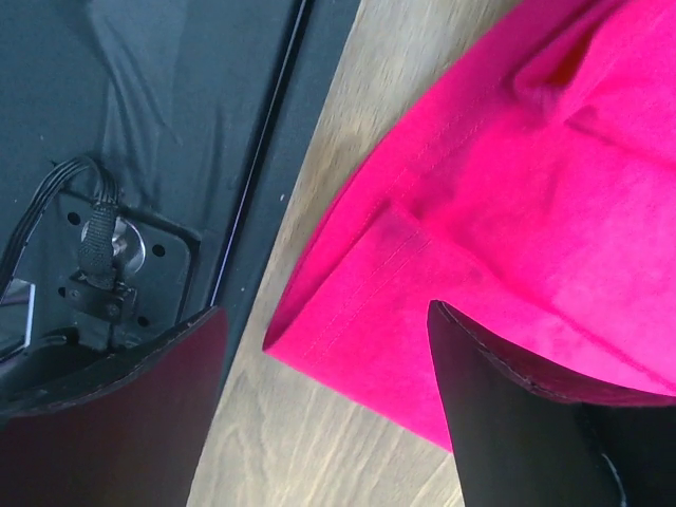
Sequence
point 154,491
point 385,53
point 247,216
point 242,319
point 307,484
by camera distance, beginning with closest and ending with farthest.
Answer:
point 154,491 → point 385,53 → point 247,216 → point 242,319 → point 307,484

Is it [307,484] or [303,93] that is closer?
[303,93]

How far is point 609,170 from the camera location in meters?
0.161

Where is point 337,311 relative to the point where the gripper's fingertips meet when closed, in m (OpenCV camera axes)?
(0.004, 0.005, 0.041)

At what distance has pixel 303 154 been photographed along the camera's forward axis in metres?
0.175

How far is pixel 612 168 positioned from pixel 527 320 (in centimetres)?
7.1

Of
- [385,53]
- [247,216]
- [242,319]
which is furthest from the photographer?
[242,319]

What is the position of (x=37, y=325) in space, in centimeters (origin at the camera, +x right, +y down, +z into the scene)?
(-15.8, 3.6, 21.6)

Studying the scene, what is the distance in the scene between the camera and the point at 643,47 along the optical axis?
0.467 feet

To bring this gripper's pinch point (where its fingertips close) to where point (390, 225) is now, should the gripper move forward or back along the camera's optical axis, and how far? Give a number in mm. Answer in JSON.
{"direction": "forward", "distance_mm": 24}

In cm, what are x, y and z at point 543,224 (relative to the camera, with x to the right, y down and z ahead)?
(8.4, -1.3, 17.2)

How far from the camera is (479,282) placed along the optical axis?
181 millimetres

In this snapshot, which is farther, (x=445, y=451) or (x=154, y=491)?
(x=445, y=451)

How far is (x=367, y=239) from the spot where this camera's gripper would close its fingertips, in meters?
0.041

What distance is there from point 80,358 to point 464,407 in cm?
17.5

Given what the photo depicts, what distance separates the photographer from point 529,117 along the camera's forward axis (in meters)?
0.157

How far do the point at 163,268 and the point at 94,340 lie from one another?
4.9 cm

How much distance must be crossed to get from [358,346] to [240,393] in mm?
75

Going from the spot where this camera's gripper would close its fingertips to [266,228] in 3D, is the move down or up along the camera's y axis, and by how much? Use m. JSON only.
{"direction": "up", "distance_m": 0.032}

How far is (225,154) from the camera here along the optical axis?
0.178 meters

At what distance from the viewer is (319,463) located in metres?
0.237

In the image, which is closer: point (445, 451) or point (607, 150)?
point (607, 150)

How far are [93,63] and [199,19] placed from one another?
0.158ft

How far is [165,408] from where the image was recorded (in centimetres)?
9.7

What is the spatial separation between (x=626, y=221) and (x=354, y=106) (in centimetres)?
12.0

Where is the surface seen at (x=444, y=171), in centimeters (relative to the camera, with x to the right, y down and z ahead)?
(4.2, -3.4, 16.8)

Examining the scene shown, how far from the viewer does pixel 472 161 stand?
165 mm
